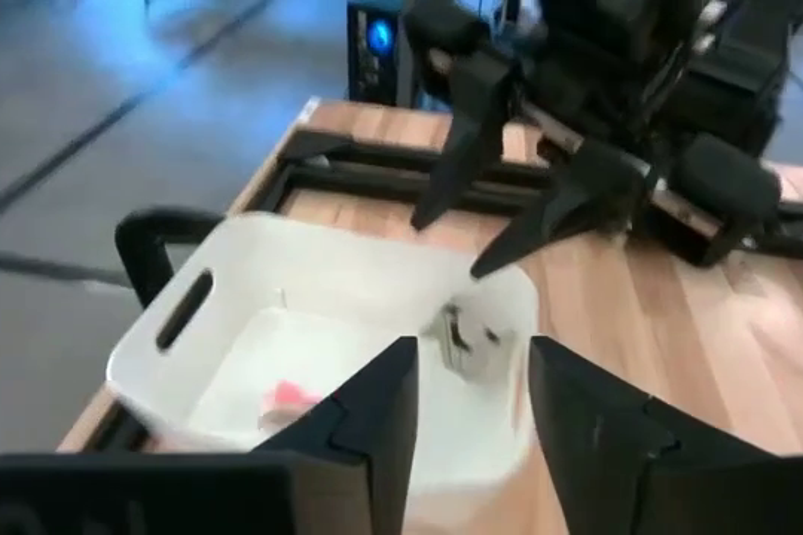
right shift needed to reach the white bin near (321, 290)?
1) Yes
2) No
2
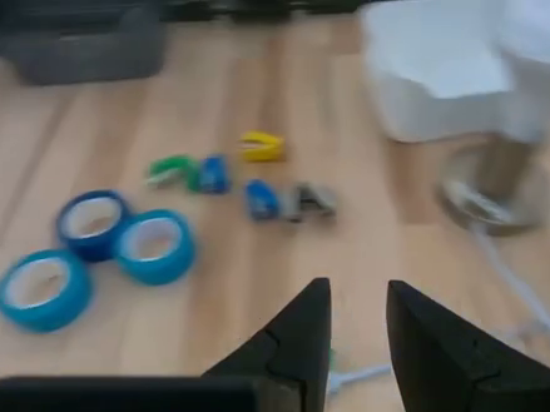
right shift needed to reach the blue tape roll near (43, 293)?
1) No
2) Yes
1
